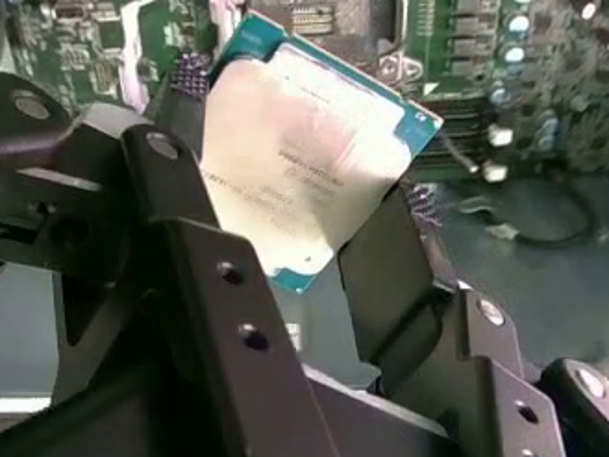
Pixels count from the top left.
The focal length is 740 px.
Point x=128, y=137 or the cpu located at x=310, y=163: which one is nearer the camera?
point x=128, y=137
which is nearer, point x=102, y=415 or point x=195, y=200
point x=102, y=415
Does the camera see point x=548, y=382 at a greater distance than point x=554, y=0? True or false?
False.
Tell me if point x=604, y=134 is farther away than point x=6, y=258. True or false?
True.
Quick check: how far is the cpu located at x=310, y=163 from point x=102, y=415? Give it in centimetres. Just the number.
8.6
